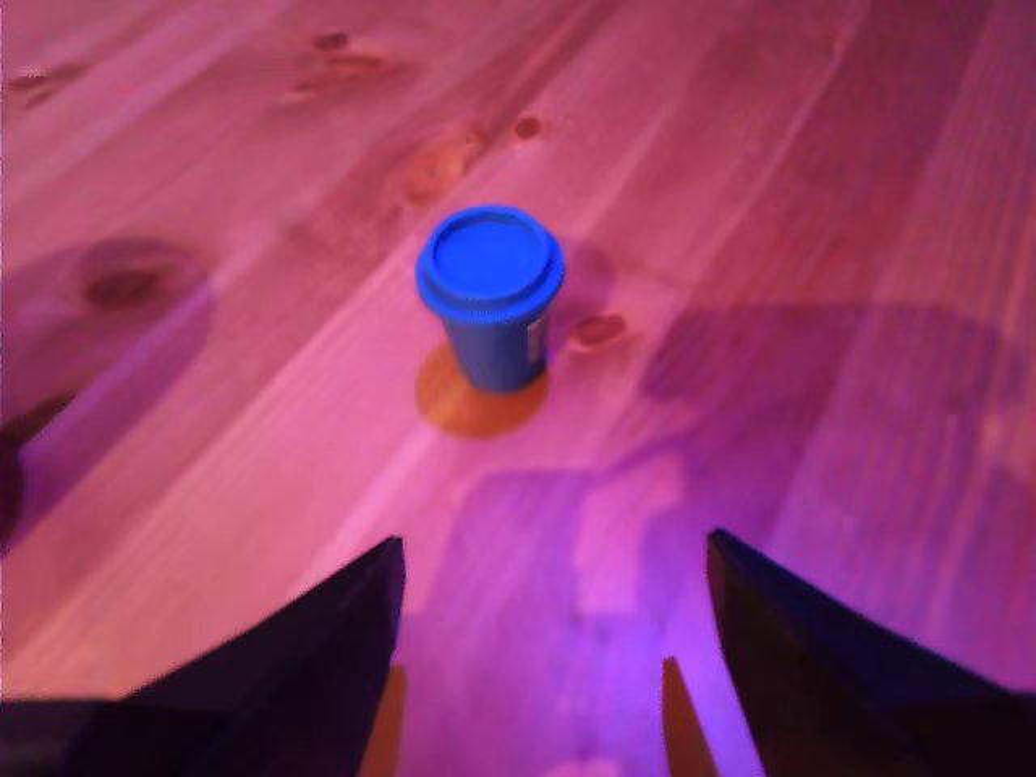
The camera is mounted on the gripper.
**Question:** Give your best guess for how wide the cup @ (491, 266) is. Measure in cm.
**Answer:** I'd say 3 centimetres.

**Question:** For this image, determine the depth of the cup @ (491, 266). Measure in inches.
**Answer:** It's 7 inches away.

